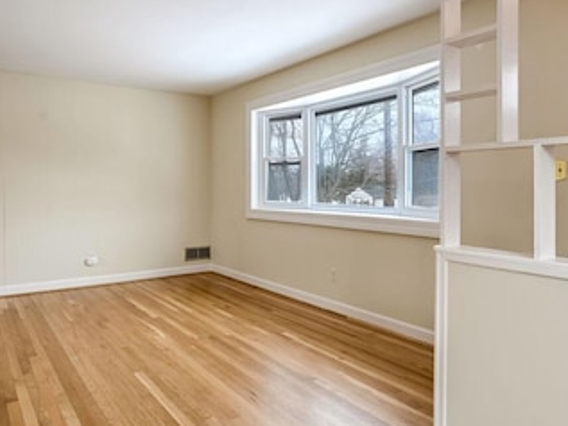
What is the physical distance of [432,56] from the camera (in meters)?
3.37

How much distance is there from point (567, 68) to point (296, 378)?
2.49 meters

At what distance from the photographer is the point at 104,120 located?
18.5ft

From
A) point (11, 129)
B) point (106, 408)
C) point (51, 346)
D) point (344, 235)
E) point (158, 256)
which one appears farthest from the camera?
point (158, 256)

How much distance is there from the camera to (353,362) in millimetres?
3144

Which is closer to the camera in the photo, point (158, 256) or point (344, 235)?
point (344, 235)

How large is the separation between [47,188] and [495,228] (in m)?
4.79

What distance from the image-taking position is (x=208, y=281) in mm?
5811

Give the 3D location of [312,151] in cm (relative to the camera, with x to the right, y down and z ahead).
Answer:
(32, -69, 498)

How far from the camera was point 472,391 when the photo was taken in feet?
6.23

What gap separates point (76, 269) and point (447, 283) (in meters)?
4.79

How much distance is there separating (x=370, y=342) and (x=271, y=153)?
9.33 ft

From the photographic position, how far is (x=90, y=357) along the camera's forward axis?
3275 mm

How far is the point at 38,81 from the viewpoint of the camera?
17.1ft

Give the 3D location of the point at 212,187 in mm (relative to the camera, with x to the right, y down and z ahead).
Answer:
(-1026, -383, 6492)

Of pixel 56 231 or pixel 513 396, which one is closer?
pixel 513 396

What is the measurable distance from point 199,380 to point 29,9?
2.95 metres

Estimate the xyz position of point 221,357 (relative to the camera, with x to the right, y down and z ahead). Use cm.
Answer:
(-45, 103, 327)

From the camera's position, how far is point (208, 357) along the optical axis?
3.27 meters

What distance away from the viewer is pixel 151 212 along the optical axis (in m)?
6.02

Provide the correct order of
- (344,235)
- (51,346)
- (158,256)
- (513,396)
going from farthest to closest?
(158,256) → (344,235) → (51,346) → (513,396)

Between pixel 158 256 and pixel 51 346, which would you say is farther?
pixel 158 256

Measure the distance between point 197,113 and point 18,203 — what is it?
2515 millimetres
